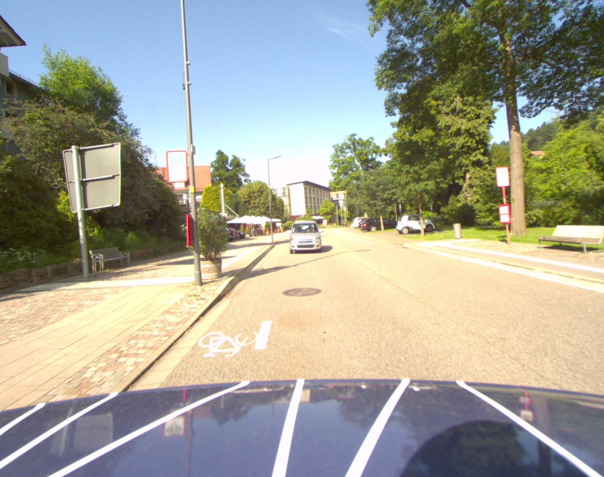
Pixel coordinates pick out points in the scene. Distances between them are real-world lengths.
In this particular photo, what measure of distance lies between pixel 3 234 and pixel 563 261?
16599 millimetres

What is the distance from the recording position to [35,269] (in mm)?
9873

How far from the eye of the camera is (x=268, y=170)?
1033 inches

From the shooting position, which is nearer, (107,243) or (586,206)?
(107,243)

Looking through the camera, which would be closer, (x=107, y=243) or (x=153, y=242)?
(x=107, y=243)

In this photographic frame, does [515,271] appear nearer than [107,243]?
Yes

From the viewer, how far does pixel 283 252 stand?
17.3 m

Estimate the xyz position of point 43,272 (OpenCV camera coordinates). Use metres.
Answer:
(-7.79, 1.01, 9.43)

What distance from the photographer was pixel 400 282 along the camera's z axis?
8241mm

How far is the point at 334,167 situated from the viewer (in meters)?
60.9

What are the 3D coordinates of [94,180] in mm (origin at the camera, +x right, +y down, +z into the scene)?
(-6473, -1820, 9618)

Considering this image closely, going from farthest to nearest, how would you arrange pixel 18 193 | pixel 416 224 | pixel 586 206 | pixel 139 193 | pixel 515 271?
1. pixel 416 224
2. pixel 586 206
3. pixel 139 193
4. pixel 18 193
5. pixel 515 271

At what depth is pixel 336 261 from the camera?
42.6ft

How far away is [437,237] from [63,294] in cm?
1828

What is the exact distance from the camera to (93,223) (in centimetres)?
1592

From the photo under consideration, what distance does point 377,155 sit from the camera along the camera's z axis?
56.2 m

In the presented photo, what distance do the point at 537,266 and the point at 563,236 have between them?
8.94ft

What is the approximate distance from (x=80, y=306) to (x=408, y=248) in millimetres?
13938

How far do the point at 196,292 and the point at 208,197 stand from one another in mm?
54089

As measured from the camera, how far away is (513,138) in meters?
14.2

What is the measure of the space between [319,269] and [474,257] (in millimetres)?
5358

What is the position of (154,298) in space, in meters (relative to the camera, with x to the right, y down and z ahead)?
(-3.38, 1.36, 7.21)

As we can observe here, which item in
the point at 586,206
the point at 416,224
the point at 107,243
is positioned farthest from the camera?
the point at 416,224
